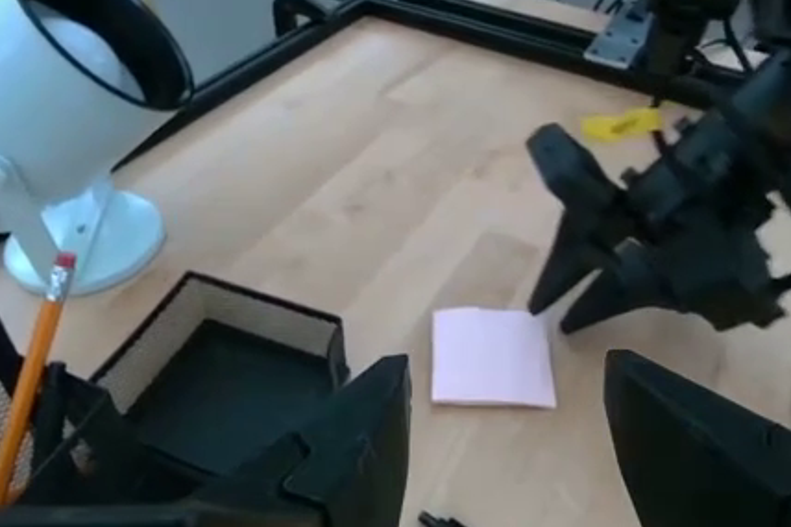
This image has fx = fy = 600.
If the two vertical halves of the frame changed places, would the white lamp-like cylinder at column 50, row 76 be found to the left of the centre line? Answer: no
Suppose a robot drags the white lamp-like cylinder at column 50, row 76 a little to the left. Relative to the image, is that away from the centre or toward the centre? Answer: away from the centre
